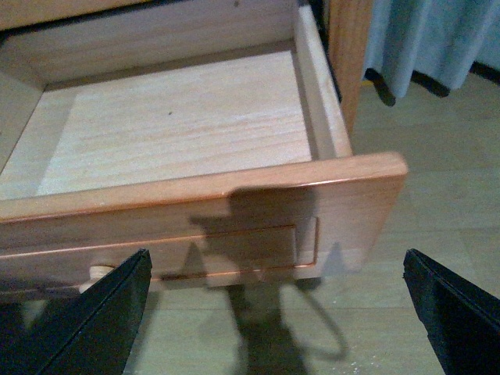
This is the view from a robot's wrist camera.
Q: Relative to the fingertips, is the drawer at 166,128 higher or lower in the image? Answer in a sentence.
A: The drawer at 166,128 is higher in the image.
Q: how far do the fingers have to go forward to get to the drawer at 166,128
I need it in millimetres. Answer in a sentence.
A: The remaining forward travel before the fingers are even with the drawer at 166,128 is 247 mm.
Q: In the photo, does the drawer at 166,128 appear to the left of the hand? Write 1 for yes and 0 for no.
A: 1
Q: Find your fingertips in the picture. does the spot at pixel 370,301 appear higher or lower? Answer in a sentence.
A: The spot at pixel 370,301 is lower in the picture.
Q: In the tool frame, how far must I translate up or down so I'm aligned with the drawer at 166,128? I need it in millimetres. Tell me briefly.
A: It's 39 mm down in the gripper's frame.
